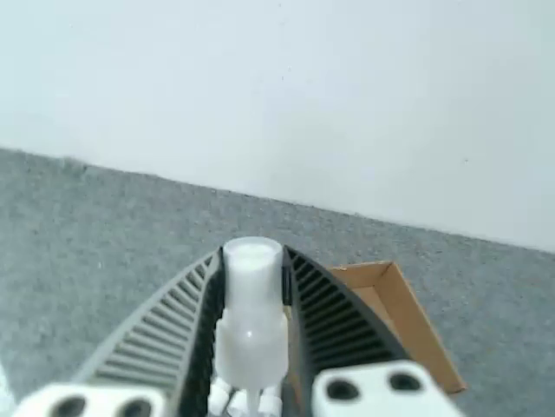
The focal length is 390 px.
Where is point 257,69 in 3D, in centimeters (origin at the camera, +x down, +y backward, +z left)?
(-15.5, -42.9, 2.2)

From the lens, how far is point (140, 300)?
0.42 m

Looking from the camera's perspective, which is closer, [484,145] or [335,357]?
[335,357]

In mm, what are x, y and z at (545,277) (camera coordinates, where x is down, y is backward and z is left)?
(104, -615, -421)

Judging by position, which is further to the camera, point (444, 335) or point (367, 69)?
point (444, 335)

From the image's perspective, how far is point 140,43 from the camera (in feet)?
1.36

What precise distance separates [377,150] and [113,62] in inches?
12.88

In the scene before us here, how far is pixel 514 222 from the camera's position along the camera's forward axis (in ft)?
1.91

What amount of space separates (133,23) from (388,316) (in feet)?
1.44

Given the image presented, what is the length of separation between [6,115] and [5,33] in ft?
0.35

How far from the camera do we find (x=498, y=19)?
39.6 centimetres

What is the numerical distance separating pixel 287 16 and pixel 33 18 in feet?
0.86

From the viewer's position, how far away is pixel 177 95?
0.45 m

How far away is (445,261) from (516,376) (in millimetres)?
172

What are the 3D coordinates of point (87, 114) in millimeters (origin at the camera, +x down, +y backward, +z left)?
(-116, -473, 229)

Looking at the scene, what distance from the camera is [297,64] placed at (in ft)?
1.40

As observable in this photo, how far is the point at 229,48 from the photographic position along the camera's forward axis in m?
0.41

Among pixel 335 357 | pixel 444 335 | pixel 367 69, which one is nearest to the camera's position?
pixel 335 357

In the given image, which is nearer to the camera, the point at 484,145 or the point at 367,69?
the point at 367,69

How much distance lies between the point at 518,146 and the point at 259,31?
0.35 m

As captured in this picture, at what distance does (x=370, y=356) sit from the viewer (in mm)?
83

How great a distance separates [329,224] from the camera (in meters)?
0.58

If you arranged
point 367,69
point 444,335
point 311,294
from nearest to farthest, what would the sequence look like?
1. point 311,294
2. point 367,69
3. point 444,335
